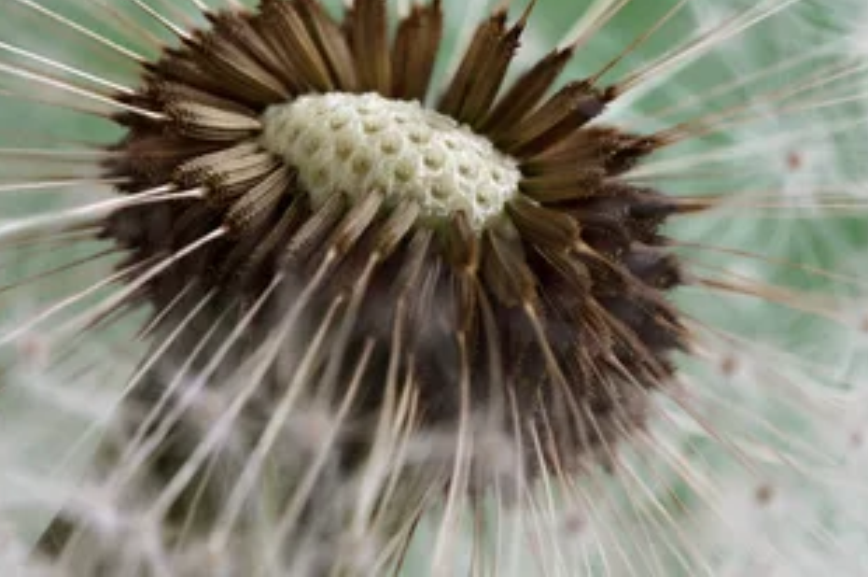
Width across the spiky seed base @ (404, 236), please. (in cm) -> ~1.3 cm.
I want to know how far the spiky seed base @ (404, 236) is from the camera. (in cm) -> ~7.5 cm.
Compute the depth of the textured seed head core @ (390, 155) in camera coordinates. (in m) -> ~0.076 m.
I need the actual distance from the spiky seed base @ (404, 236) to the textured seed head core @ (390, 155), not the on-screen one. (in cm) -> ~0.2 cm.
